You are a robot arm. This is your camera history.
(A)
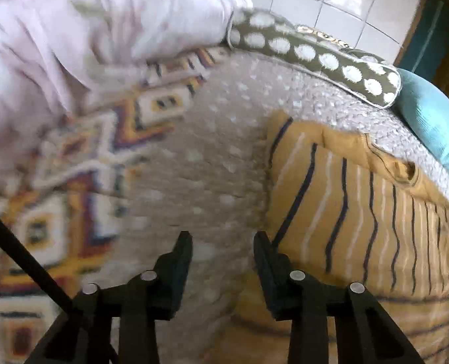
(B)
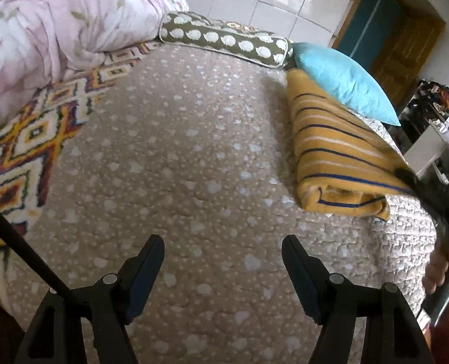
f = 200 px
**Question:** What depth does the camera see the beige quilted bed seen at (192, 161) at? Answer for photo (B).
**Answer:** about 25.5 centimeters

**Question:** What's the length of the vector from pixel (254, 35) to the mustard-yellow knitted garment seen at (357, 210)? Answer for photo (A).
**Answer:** about 38.1 centimeters

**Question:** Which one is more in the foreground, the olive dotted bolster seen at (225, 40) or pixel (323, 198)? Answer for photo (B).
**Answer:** pixel (323, 198)

